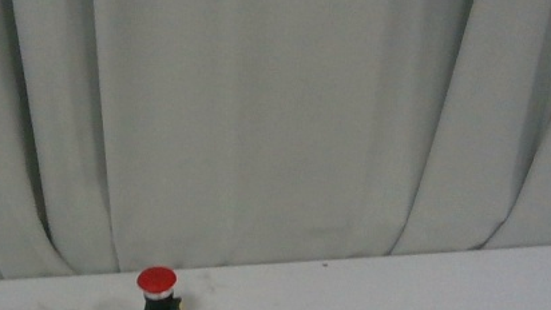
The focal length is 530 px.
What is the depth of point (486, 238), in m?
0.652
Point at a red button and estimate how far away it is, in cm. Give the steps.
Position in the image: (155, 279)
Edges: (137, 280), (175, 280)
Size in pixels = 175 - 137 = 38 px
Real size ~ 3.7 cm
Depth = focal length * real size / size in pixels = 530 * 3.7 / 38 = 51.6 cm
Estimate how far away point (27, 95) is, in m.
0.510
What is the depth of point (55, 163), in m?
0.540
